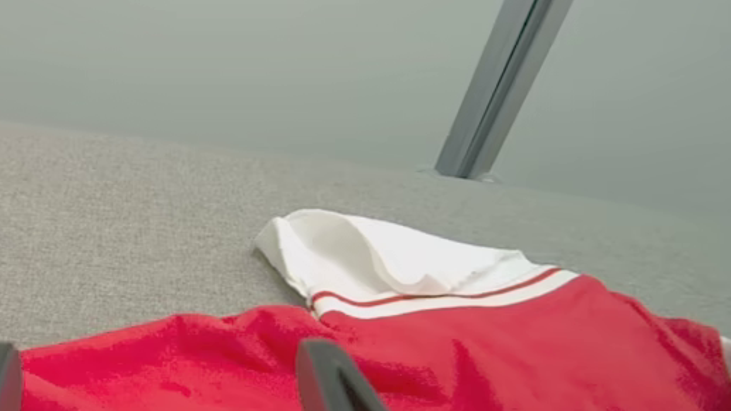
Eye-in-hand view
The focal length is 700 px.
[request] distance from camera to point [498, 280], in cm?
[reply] about 35.5 centimeters
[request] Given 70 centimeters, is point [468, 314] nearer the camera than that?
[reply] yes
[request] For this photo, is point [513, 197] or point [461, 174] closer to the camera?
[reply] point [513, 197]
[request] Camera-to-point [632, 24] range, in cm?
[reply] about 78.2 centimeters
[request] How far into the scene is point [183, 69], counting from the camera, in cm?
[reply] about 68.3 centimeters
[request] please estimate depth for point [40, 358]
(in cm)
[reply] about 21.4 centimeters
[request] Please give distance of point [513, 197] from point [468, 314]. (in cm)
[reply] about 18.9 centimeters
